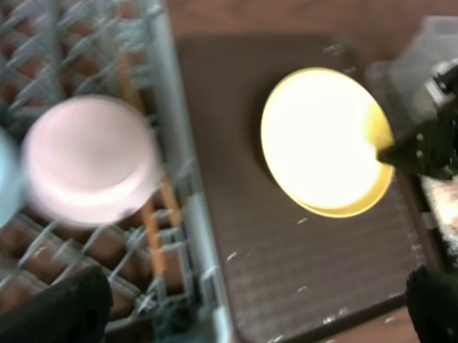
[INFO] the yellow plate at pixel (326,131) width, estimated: 7.9 in
